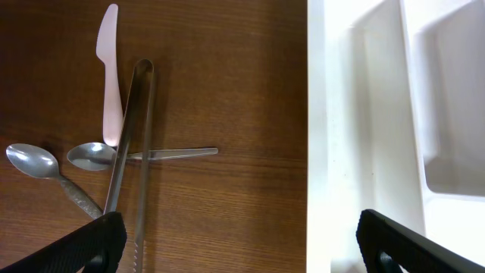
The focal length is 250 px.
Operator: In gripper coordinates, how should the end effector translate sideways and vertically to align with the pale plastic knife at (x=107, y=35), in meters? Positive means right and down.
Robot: (-0.157, -0.054)
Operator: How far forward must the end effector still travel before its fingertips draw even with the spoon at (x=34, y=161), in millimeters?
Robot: 122
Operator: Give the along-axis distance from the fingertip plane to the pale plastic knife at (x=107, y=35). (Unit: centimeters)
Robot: 23.2
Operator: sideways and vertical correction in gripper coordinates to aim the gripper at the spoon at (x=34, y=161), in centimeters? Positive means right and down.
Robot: (-19.5, 4.8)
